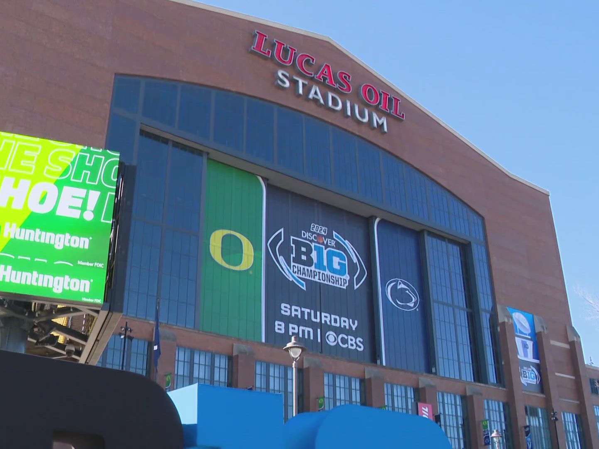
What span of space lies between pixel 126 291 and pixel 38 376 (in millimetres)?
29696

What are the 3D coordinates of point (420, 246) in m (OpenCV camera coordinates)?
(10.57, 1.95, 59.57)

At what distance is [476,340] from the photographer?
5960 centimetres

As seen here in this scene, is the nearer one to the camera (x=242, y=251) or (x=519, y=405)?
(x=242, y=251)

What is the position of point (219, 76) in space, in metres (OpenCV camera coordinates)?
(-5.68, -10.47, 47.43)

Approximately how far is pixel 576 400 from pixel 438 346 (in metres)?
17.8

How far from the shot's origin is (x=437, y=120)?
210 feet

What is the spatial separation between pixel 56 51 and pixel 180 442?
115 feet

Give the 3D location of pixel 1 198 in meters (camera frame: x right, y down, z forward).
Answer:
(-6.30, -0.56, 13.99)

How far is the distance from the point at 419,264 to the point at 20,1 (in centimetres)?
3717

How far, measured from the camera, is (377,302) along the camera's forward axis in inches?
2084

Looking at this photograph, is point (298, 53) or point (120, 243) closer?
point (120, 243)

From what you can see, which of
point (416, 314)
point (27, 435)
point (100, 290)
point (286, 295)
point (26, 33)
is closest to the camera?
point (27, 435)

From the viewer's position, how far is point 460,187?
6313cm

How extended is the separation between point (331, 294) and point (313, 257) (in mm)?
3036

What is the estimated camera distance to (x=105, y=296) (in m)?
14.7

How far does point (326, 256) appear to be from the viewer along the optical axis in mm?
51449

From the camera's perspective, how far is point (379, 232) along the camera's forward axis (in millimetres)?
56148

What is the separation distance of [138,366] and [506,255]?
132 feet

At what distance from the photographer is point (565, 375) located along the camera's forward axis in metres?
64.6

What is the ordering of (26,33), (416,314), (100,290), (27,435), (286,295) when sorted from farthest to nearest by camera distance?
(416,314) → (286,295) → (26,33) → (100,290) → (27,435)

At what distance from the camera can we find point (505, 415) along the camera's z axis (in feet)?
190

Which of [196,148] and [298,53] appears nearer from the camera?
[196,148]
